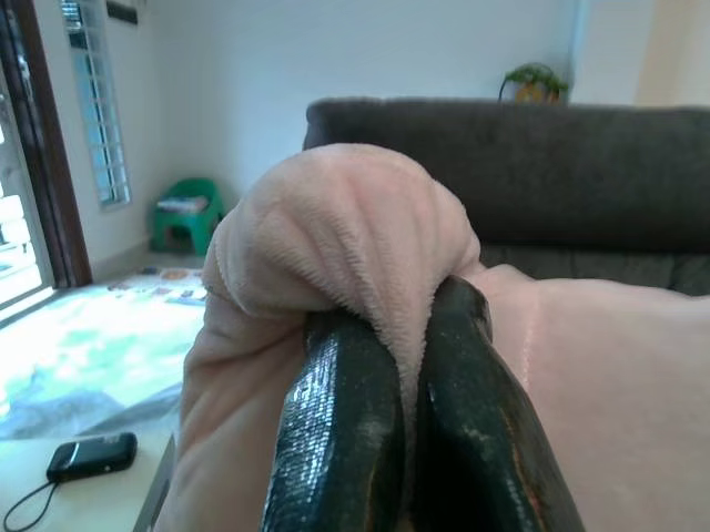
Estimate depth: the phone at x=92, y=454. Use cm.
73.7 cm
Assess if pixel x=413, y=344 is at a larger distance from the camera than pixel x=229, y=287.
no
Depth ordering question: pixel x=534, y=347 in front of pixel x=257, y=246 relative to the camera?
no
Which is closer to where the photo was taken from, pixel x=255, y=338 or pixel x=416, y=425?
pixel x=416, y=425
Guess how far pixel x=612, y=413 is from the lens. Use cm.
9.3 cm
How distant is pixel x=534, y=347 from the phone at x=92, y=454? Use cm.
85.0 cm
